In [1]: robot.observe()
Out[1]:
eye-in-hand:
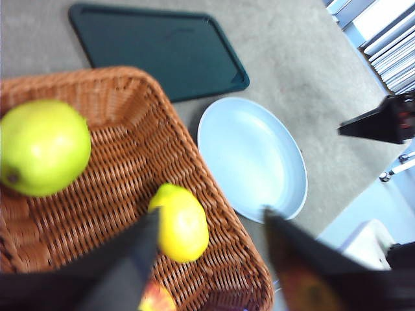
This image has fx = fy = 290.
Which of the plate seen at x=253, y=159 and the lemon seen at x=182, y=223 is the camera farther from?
the plate
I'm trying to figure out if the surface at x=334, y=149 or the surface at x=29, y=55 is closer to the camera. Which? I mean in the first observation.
the surface at x=29, y=55
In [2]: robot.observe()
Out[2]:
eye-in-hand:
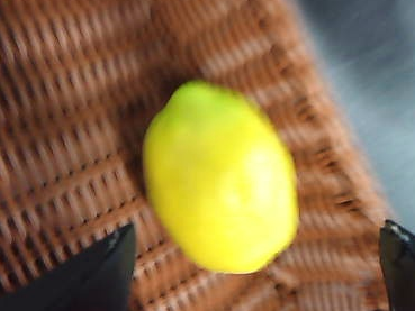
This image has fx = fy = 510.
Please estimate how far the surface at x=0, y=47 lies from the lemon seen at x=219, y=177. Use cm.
approximately 10.5 cm
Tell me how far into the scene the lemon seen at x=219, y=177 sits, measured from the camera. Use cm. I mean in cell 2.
approximately 18.2 cm
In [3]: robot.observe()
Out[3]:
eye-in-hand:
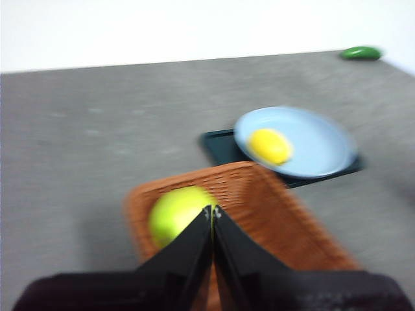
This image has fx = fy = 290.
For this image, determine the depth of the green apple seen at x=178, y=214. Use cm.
approximately 30.8 cm
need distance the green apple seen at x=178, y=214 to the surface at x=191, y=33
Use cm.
approximately 59.7 cm
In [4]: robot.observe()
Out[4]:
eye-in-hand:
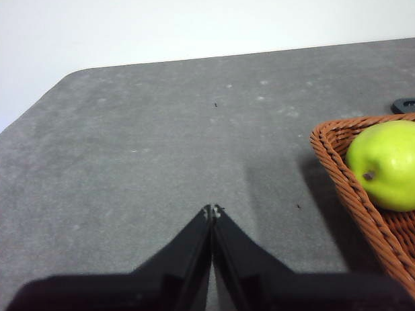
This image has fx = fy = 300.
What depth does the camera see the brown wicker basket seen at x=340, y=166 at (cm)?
approximately 23.3 cm
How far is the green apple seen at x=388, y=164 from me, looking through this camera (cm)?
approximately 22.2 cm
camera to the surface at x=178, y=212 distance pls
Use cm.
approximately 30.2 cm
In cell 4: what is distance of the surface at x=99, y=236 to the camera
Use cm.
approximately 28.6 cm
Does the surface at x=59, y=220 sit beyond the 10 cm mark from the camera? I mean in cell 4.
yes
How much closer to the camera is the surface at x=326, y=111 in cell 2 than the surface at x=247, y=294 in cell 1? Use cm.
9.0 cm
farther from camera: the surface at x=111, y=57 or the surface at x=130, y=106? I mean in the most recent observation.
the surface at x=111, y=57
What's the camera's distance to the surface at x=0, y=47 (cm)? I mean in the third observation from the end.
approximately 21.2 cm
